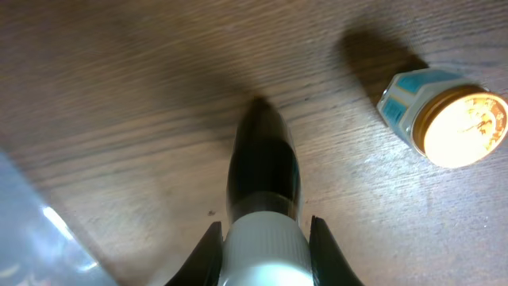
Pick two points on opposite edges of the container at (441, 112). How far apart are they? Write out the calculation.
Real span: about 4.0 cm
Edge pixels: (420, 152), (467, 78)
Span in pixels = sqrt((467 - 420)^2 + (152 - 78)^2) = 88 px
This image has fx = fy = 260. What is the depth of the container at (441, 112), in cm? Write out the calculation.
Distance from the camera = focal length * real span / span in pixels = 260 * 4.0 / 88 = 11.8 cm
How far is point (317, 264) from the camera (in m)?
0.064
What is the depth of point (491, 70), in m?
0.155
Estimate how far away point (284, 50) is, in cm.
15.2
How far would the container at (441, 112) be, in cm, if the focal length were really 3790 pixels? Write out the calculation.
Distance from the camera = focal length * real span / span in pixels = 3790 * 4.0 / 88 = 172.3 cm
